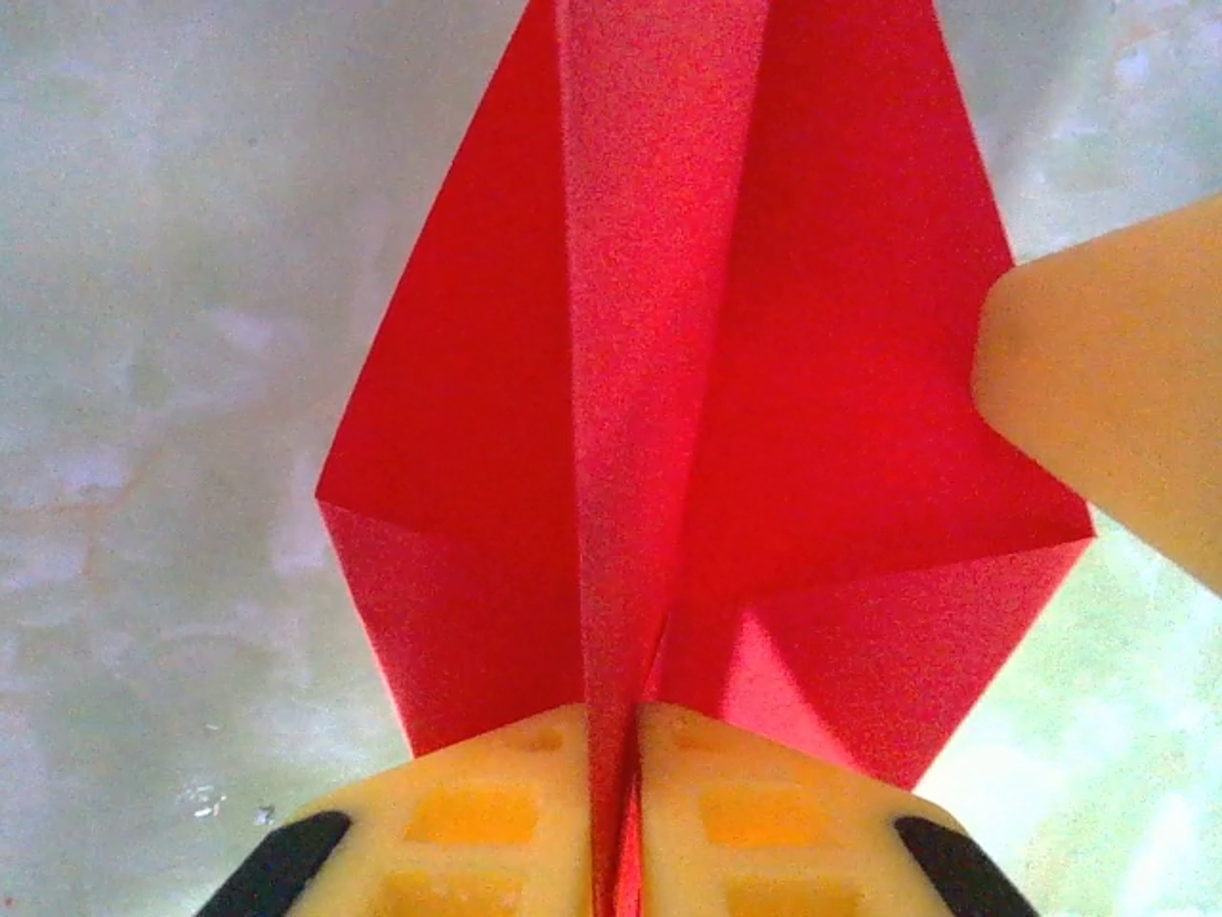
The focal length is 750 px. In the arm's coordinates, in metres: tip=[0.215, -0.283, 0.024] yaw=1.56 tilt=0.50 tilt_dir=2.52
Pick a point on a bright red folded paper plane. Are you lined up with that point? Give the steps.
Bright red folded paper plane: pixel (764, 383)
Spot straight below the gripper: (594, 658)
Gap right in the image ≈ 0.017 m
Gap up in the image ≈ 0.039 m
Image right, in the arm's axes = (cos(yaw), sin(yaw)) = (cos(1.56), sin(1.56)) = (0.011, 1.000)
Image up, in the arm's axes = (-sin(yaw), cos(yaw)) = (-1.000, 0.011)
Move = gap right × image right + gap up × image up = 0.017 × (0.011, 1.000) + 0.039 × (-1.000, 0.011) = (-0.039, 0.017) m
Target = tip + move = (0.215, -0.283) + (-0.039, 0.017) = (0.176, -0.266) m
Distance to move = √((-0.039)² + 0.017²) = 0.043 m
Lined up (within 0.02 m)? 0.043 ≥ 0.02, so no
